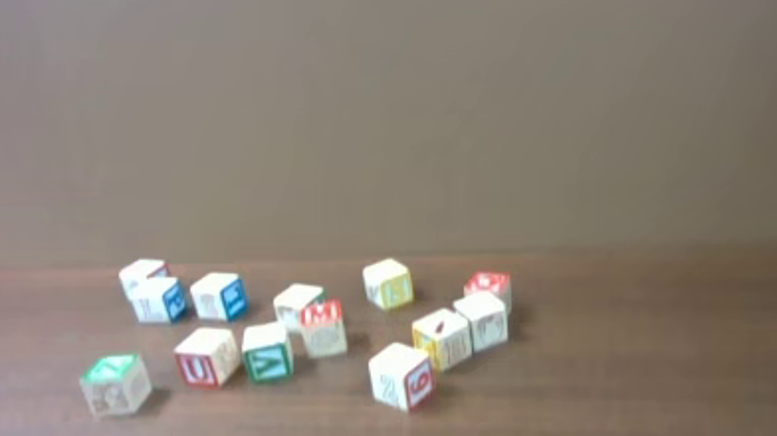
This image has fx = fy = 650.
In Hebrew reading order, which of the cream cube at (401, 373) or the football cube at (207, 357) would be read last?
the football cube
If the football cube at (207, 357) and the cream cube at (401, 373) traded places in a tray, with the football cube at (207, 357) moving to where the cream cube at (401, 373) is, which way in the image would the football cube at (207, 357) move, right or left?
right
